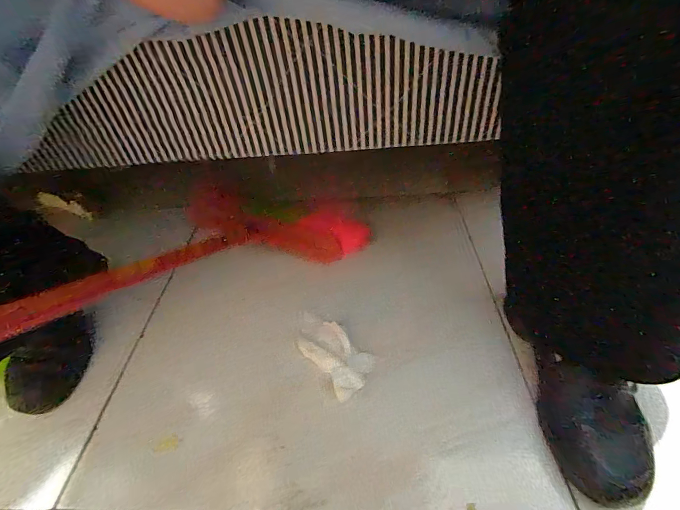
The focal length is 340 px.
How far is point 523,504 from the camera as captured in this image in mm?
353

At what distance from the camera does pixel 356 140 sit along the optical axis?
1.327ft

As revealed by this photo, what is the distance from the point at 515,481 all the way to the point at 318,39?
496 millimetres

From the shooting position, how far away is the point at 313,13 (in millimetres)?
304

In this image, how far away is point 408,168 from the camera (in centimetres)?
45.9

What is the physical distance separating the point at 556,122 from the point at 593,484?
344 millimetres

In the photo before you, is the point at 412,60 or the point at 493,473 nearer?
the point at 412,60

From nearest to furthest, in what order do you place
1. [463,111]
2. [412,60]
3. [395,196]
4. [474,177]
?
1. [412,60]
2. [463,111]
3. [474,177]
4. [395,196]

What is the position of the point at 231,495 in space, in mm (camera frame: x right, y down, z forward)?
(-140, 307, 454)

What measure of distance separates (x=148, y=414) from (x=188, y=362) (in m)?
0.086

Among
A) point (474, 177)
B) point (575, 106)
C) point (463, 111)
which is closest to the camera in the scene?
point (575, 106)

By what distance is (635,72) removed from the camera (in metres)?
0.242

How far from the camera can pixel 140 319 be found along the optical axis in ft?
1.631

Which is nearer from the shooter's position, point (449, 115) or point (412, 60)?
point (412, 60)

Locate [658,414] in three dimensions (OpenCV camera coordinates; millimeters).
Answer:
(339, 167, 374)

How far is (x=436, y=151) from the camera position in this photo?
0.433m

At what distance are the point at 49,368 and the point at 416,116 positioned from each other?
542 millimetres

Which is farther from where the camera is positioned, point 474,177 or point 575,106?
point 474,177

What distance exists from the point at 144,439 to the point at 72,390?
0.112 m

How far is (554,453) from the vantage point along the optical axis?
360 mm

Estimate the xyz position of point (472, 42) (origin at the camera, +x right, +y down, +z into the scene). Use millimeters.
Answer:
(128, -206, 316)

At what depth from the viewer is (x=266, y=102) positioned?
1.215 ft

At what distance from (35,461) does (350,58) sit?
568 mm
